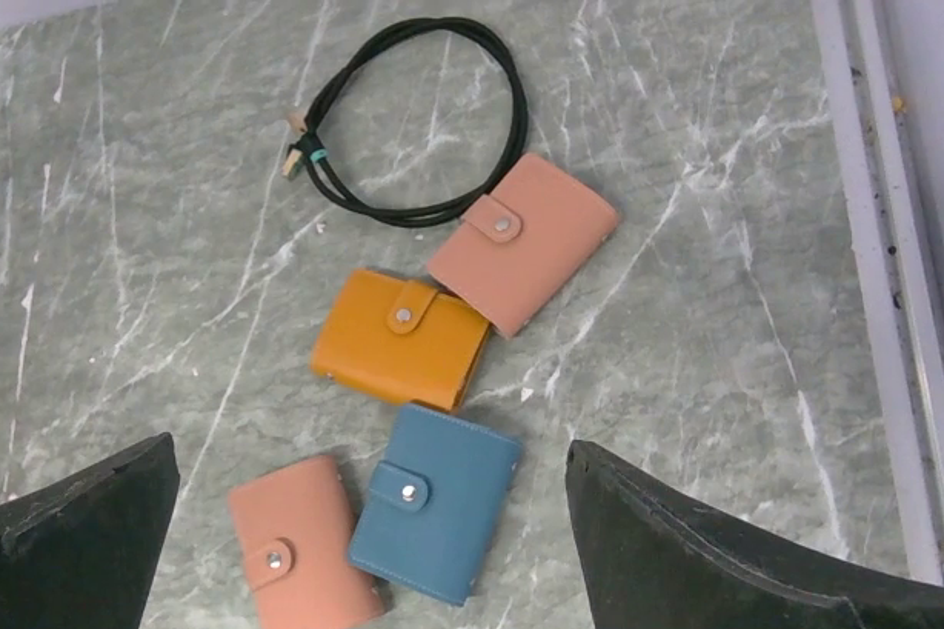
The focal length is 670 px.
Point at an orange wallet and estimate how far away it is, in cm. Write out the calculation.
Location: (292, 515)
Opposite edges: (244, 572), (349, 538)
Apparent size = √((349 - 244)² + (572 - 538)²) = 110 px
Physical size ≈ 7.0 cm
Depth = focal length × physical size / apparent size = 670 × 7.0 / 110 = 42.6 cm
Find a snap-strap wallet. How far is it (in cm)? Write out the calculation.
Location: (442, 475)
Opposite edges: (405, 585), (461, 420)
Apparent size = √((461 - 405)² + (585 - 420)²) = 174 px
Physical size ≈ 10.2 cm
Depth = focal length × physical size / apparent size = 670 × 10.2 / 174 = 39.3 cm
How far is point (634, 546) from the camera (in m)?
0.10
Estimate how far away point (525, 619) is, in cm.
39.4
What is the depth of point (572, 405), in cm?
41.5
